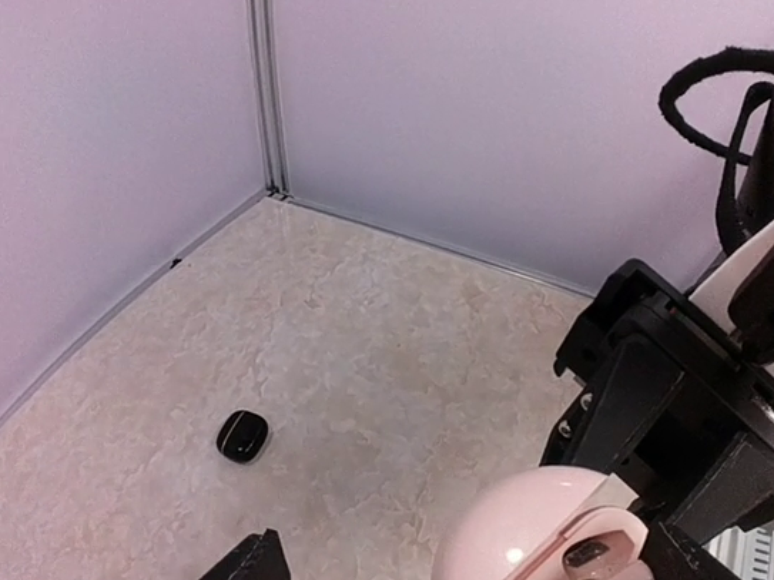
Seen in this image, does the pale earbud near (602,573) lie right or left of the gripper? right
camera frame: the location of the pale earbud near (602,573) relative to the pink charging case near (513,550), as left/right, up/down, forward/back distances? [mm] 22 millimeters to the right / 14 millimeters down / 13 millimeters forward
